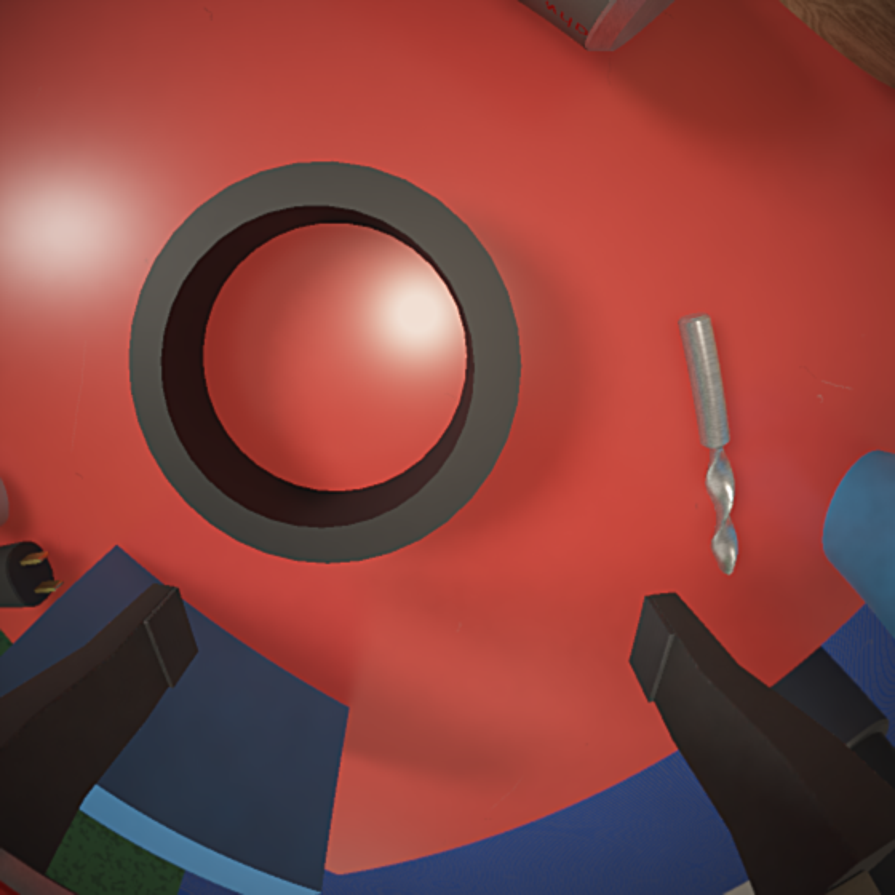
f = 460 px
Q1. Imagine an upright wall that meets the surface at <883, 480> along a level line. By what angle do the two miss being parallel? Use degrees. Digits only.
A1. 8

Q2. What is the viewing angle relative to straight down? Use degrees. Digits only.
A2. 17

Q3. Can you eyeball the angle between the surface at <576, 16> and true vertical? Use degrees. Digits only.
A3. 7

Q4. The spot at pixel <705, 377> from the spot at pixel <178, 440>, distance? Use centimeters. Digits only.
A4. 14

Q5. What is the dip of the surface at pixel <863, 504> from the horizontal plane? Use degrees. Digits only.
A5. 82

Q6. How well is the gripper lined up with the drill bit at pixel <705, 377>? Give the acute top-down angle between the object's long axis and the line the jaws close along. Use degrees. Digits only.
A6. 71

